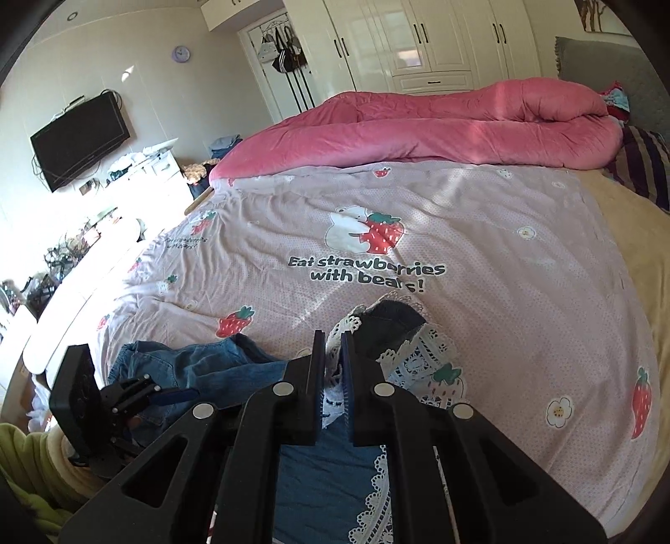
Between the spot at pixel 515,297 and the spot at pixel 247,224, the one that lies farther from the camera is the spot at pixel 247,224.
Measured from the camera, the spot at pixel 163,205 is 1493mm away.
The spot at pixel 282,411 is at a depth of 73mm.
